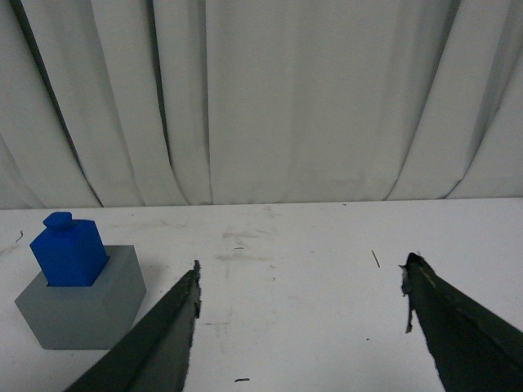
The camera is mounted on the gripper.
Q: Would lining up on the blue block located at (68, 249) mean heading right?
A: Nope.
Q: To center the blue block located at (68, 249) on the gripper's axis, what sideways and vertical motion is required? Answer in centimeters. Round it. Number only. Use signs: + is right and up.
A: (-19, -13)
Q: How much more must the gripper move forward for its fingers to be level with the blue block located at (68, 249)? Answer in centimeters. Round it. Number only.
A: 17
